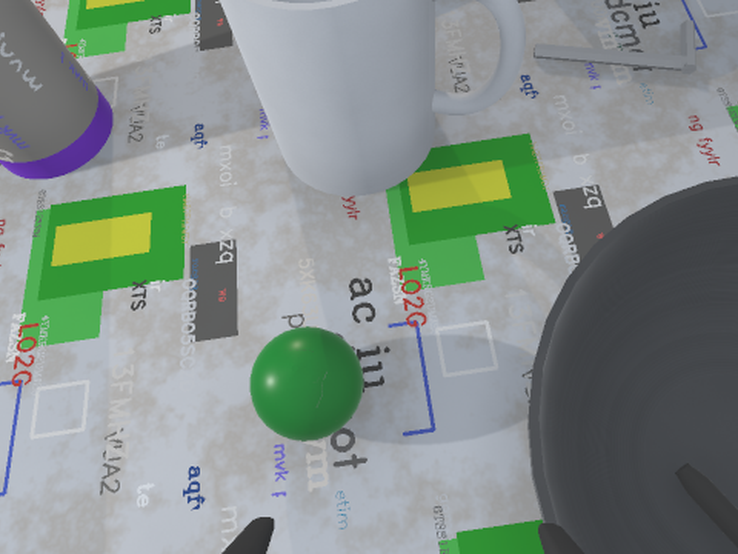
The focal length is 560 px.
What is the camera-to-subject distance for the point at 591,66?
0.953 feet

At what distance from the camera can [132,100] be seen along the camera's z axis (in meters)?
0.313

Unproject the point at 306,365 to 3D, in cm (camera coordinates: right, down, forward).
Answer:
(-2.2, 3.1, 19.6)

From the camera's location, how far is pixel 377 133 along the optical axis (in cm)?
23.3

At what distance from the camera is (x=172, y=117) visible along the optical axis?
0.305 metres

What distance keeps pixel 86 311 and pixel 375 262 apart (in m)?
0.134

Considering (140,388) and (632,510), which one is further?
(140,388)

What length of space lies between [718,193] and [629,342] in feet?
0.210

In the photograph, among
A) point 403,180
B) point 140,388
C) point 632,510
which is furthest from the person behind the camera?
point 403,180

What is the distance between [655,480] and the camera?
203mm

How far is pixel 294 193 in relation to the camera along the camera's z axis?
0.277 metres

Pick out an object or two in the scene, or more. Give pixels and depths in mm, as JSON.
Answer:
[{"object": "hex key", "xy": [628, 57], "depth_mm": 283}, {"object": "plug", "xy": [720, 510], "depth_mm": 188}, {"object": "ball", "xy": [306, 383], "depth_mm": 194}, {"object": "mug", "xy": [359, 83], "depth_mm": 206}, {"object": "bowl", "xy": [721, 371], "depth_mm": 216}]

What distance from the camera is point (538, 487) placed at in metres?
0.150

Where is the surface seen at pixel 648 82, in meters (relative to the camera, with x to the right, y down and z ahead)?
(0.145, -0.101, 0.283)

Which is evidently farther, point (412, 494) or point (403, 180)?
point (403, 180)

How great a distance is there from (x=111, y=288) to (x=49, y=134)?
3.16 inches

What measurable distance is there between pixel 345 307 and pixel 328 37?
0.112 meters

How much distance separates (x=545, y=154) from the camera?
271 mm
